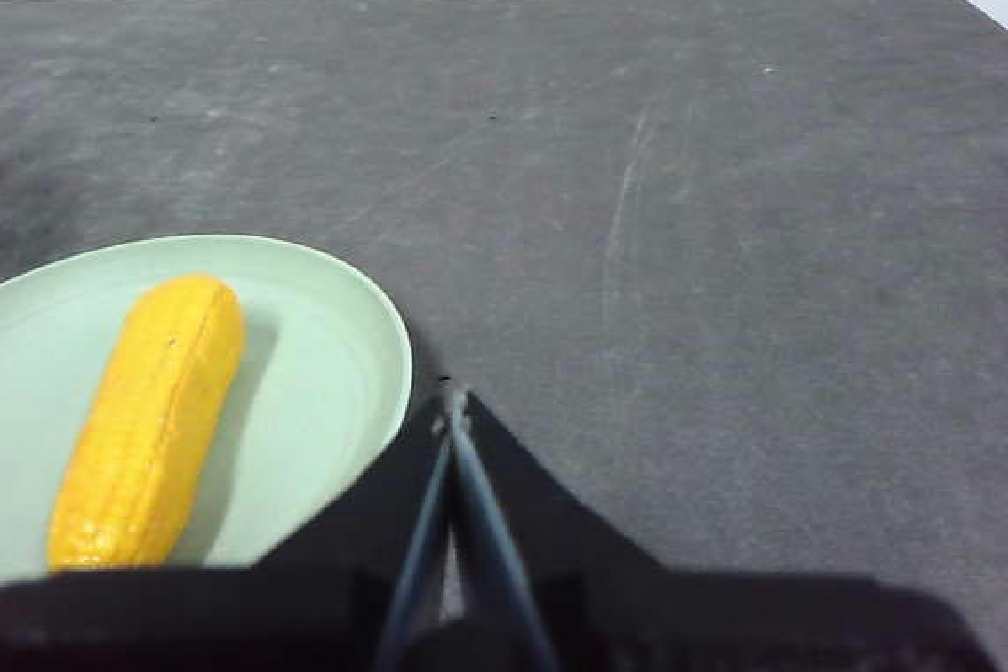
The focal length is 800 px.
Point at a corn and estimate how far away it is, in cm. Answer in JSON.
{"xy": [125, 500], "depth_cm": 22.6}
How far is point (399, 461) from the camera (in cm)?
10.3
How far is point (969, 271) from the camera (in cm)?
35.6
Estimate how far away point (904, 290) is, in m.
0.346
